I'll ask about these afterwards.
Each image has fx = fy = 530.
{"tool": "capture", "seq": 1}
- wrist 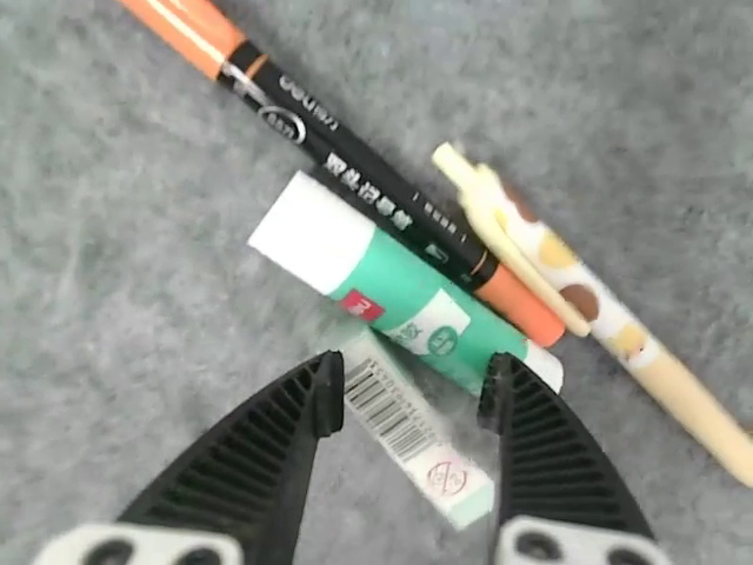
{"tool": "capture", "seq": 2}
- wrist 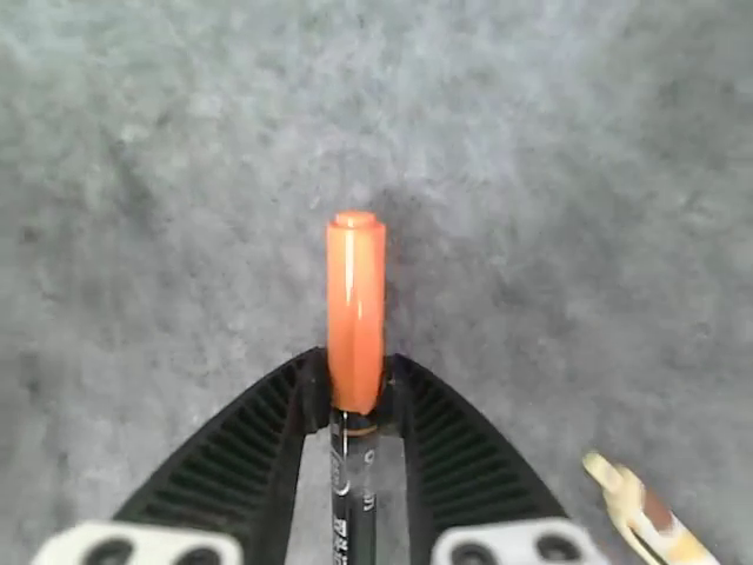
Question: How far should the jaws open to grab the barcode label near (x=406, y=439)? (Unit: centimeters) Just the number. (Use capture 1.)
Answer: 1.2

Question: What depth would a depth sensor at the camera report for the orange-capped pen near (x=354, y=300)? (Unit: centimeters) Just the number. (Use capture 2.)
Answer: 10.7

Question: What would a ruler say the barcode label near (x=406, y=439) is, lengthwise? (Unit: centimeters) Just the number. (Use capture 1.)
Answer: 2.7

